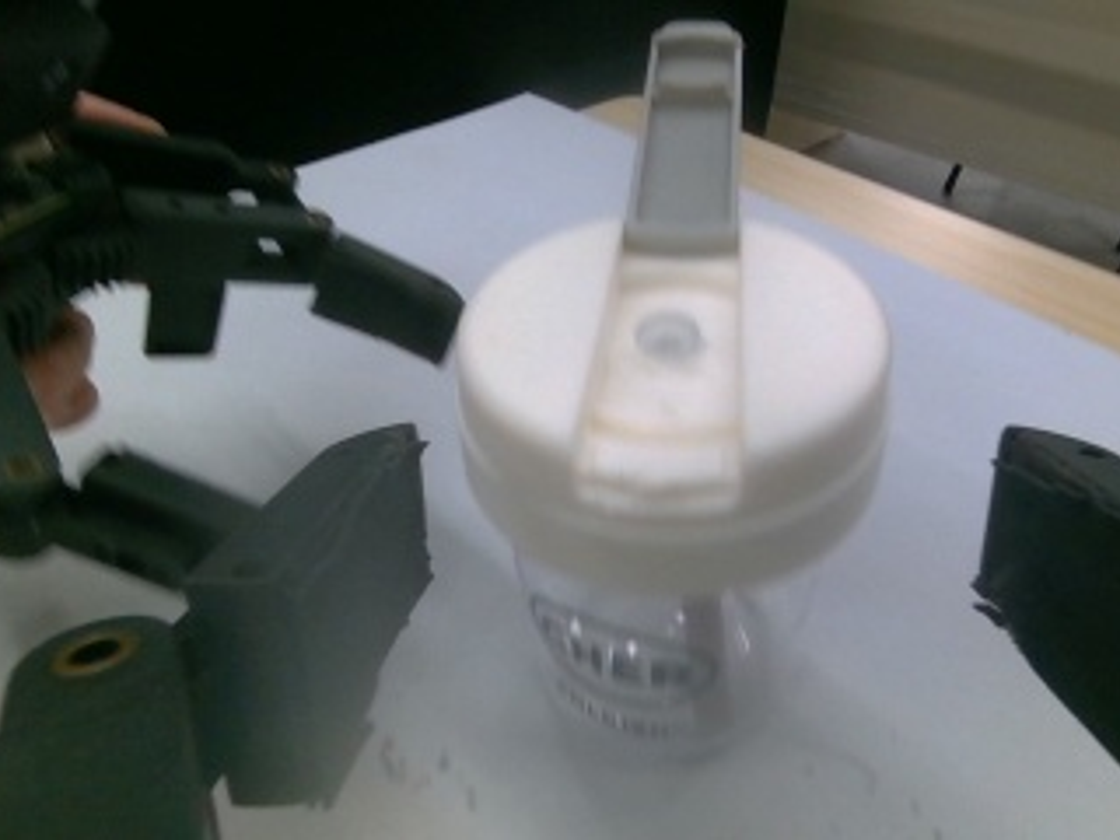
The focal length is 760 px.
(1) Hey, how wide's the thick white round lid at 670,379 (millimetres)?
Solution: It measures about 70 mm.
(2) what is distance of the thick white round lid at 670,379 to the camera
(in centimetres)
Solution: About 12.5 cm.
